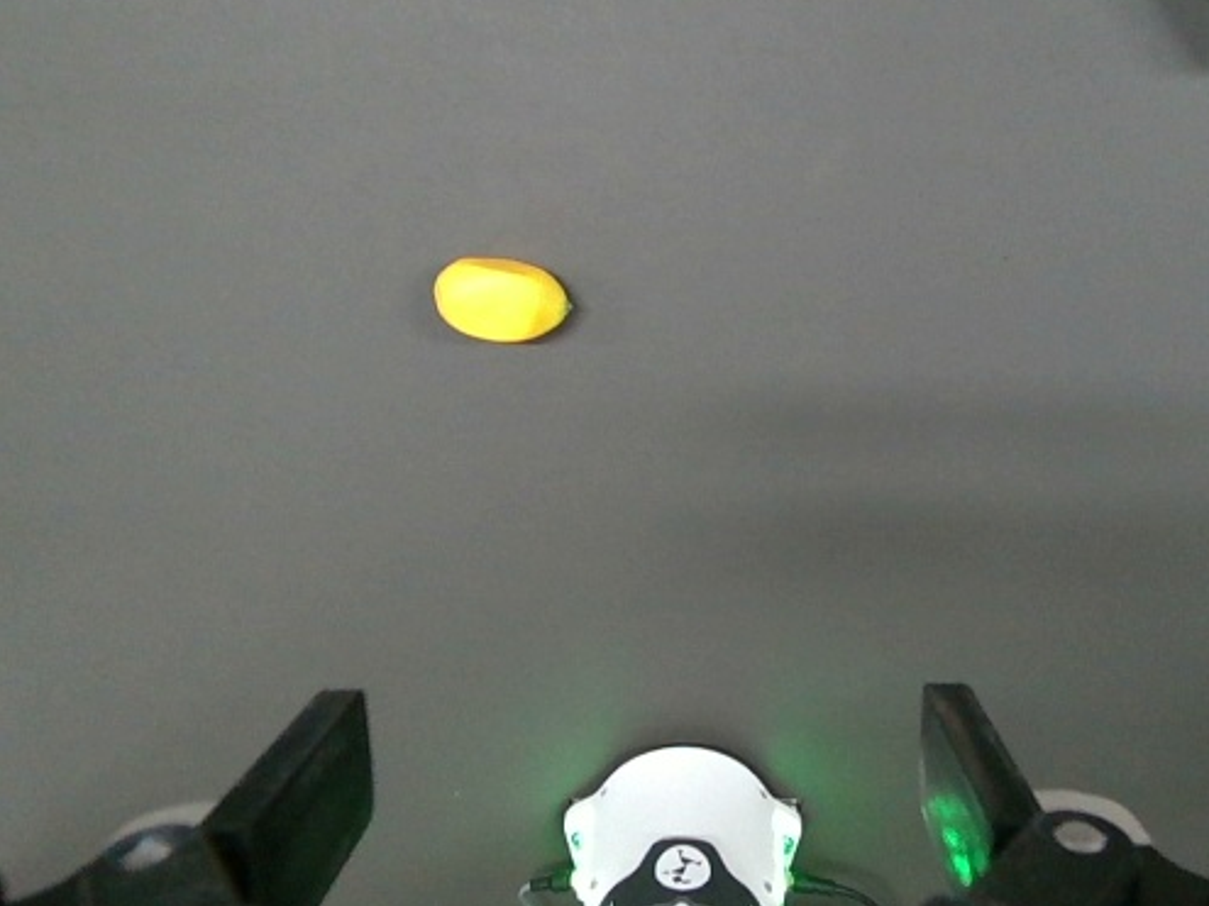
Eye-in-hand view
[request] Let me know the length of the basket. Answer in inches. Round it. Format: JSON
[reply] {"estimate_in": null}
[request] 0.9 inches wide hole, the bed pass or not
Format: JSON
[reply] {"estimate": null}
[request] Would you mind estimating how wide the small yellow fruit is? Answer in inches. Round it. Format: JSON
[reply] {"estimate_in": 2}
